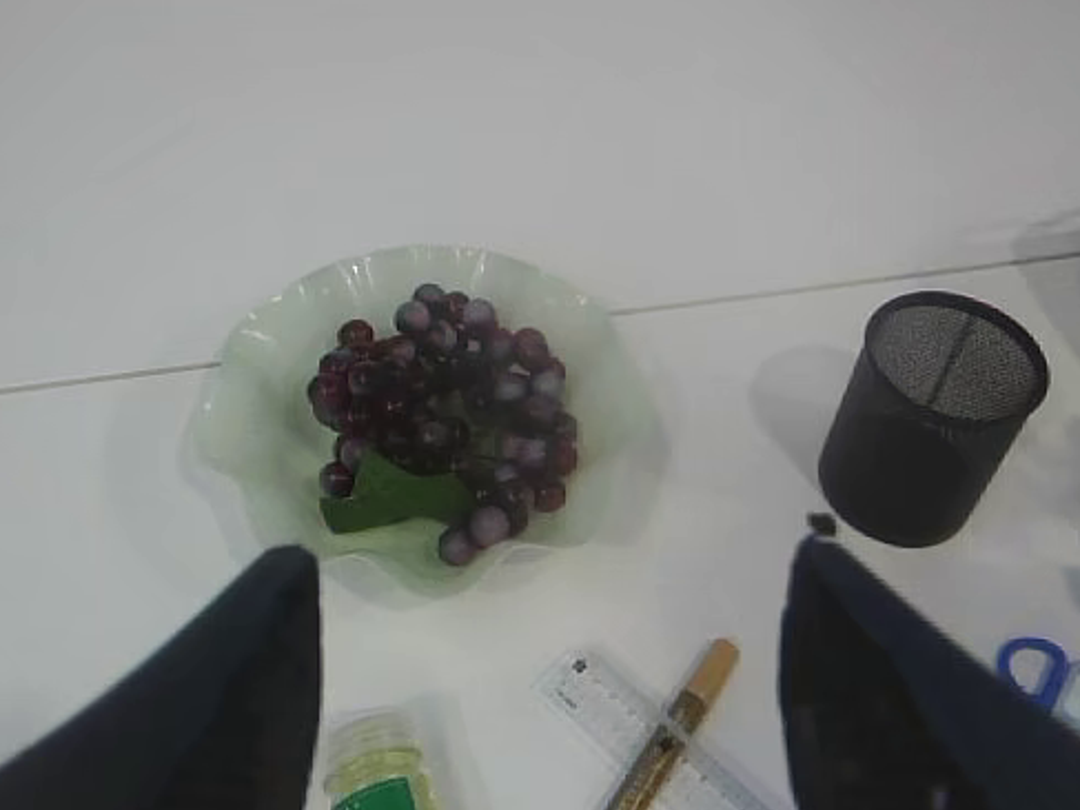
Would a ruler show the plate at pixel 256,431 as wider than 90 mm?
yes
the depth at the plate at pixel 256,431? Give it in mm.
546
